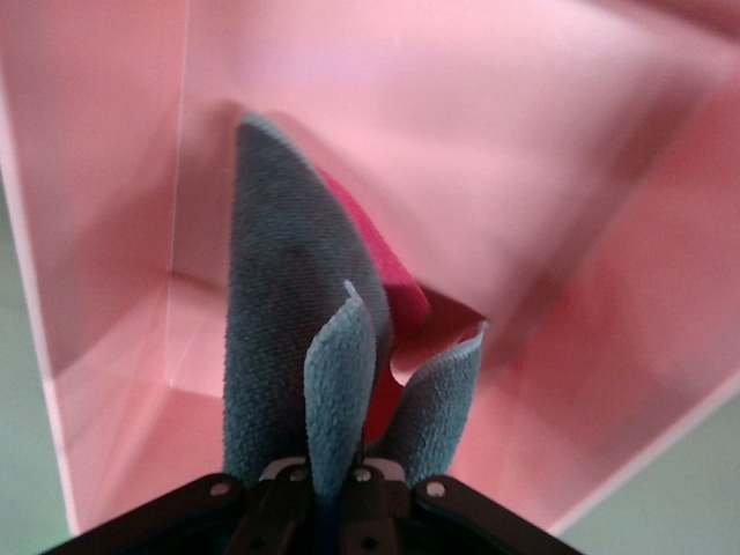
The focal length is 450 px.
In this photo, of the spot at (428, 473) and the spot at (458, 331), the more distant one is the spot at (458, 331).
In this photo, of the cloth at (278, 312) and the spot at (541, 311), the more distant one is the spot at (541, 311).
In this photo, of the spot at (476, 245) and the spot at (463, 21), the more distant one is the spot at (476, 245).
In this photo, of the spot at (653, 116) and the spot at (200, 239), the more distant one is the spot at (200, 239).
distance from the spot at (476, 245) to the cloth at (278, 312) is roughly 5 inches
